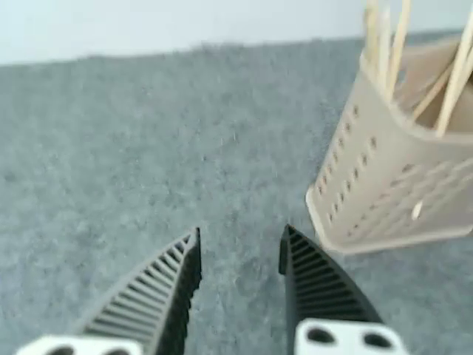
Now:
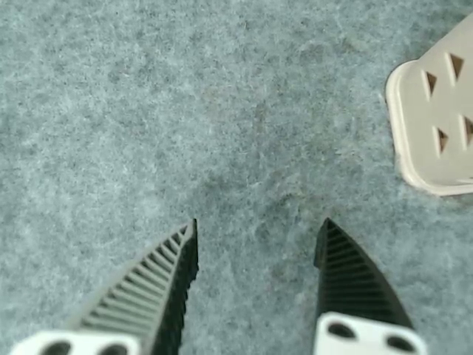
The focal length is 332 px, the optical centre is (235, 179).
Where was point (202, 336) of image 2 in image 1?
[204, 351]
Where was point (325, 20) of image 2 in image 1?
[270, 166]
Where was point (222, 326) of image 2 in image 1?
[217, 343]
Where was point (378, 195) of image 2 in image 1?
hidden
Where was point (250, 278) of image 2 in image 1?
[235, 310]
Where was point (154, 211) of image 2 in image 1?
hidden
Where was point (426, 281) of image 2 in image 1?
hidden
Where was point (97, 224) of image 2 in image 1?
hidden
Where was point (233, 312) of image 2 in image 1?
[224, 333]
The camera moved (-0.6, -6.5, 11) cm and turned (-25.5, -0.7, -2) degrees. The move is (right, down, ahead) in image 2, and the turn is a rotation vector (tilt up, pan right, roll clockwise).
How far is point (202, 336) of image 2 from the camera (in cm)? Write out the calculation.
In image 1: (204, 351)
Lens distortion: small
Without the rotation = (204, 351) rotated by (25.5, 0.7, 2) degrees = (208, 189)
Disparity in y = 189 - 336 = -147 px
Pixels from centre = 189 - 179 = 10 px
Depth = (focal length * move down - pixels from centre * move ahead) / disparity = (332 * (-6.5) - 10 * 11) / (-147) = (-2158 - 110) / (-147) = -2268 / (-147) = 15.4 cm
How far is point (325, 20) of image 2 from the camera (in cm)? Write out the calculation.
In image 1: (270, 166)
Lens distortion: small
Without the rotation = (270, 166) rotated by (25.5, 0.7, 2) degrees = (282, 6)
Disparity in x = 282 - 325 = -43 px
Pixels from centre = 282 - 235 = 47 px
Depth = (focal length * move right - pixels from centre * move ahead) / disparity = (332 * (-0.6) - 47 * 11) / (-43) = (-199.2 - 517) / (-43) = -716.2 / (-43) = 16.7 cm
